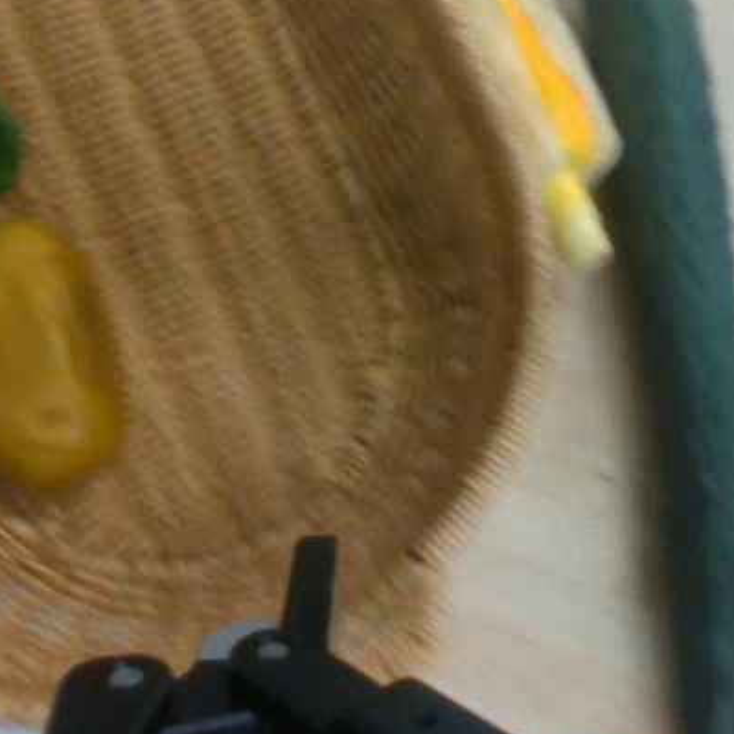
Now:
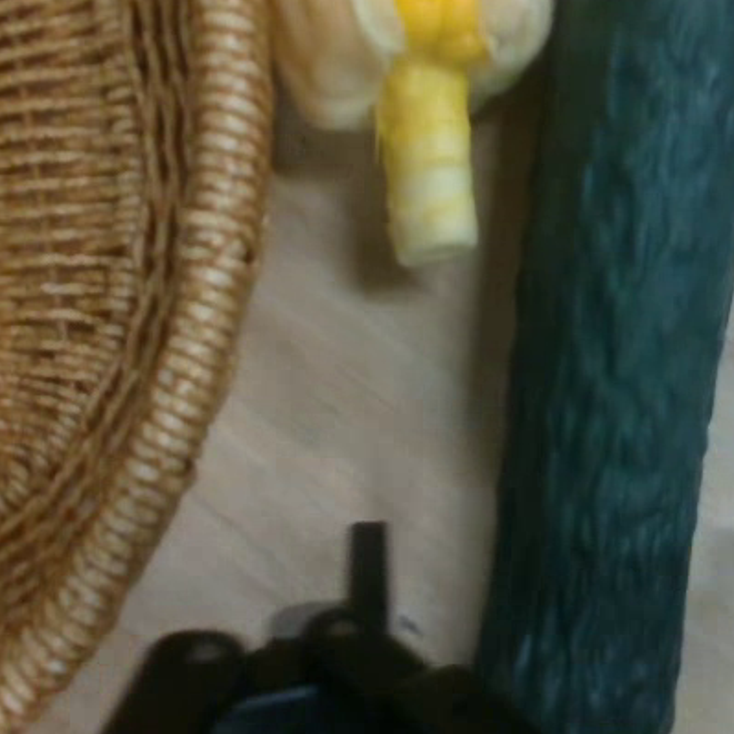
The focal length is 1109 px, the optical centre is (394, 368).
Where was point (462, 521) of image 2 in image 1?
[621, 413]
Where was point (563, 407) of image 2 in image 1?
[678, 314]
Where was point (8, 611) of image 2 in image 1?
[386, 525]
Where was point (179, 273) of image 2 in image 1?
[522, 257]
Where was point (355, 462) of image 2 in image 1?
[553, 398]
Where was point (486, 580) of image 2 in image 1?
[644, 441]
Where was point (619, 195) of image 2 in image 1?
[674, 208]
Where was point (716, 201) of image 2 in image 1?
[716, 203]
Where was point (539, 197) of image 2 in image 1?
[629, 223]
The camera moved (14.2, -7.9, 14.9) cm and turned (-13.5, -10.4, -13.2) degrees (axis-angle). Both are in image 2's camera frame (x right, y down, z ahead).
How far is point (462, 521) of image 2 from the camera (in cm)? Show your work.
Same point in image 1: (621, 413)
Lens distortion: small
Corrected for the turn = (621, 413) rotated by (13.5, 10.4, 13.2) degrees = (858, 225)
Disparity in x = 858 - 462 = 396 px
Pixels from centre = 858 - 394 = 464 px
Depth = (focal length · move right - pixels from centre · move ahead) / disparity = (1109 · 14.2 - 464 · 14.9) / 396 = (15747.8 - 6913.6) / 396 = 8834.2 / 396 = 22.3 cm
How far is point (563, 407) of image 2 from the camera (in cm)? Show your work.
Same point in image 1: (678, 314)
Lens distortion: small
Corrected for the turn = (678, 314) rotated by (13.5, 10.4, 13.2) degrees = (956, 132)
Disparity in x = 956 - 563 = 393 px
Pixels from centre = 956 - 394 = 562 px
Depth = (focal length · move right - pixels from centre · move ahead) / disparity = (1109 · 14.2 - 562 · 14.9) / 393 = (15747.8 - 8373.8) / 393 = 7374 / 393 = 18.8 cm
